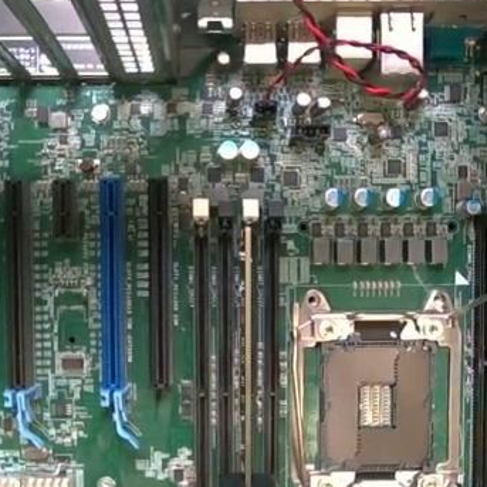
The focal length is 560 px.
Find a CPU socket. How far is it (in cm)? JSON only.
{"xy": [376, 402], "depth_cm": 25.1}
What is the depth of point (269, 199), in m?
0.25
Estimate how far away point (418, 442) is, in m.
0.25
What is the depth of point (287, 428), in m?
0.25
